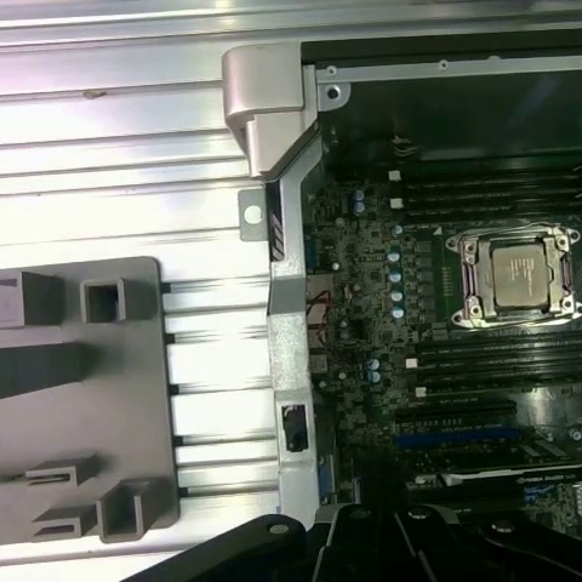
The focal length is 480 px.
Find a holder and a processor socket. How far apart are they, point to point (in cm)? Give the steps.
Holder: at (61, 401), depth ≈ 36.2 cm
Processor socket: at (519, 275), depth ≈ 35.3 cm
Gap across the image ≈ 35.7 cm
Depth gap = 36.2 - 35.3 = 0.9 cm
Total distance = sqrt(gap across the image^2 + depth gap^2) = sqrt(35.7^2 + 0.9^2) = 35.7 cm
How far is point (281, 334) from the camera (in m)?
0.205
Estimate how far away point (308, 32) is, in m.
0.381
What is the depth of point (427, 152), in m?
0.350
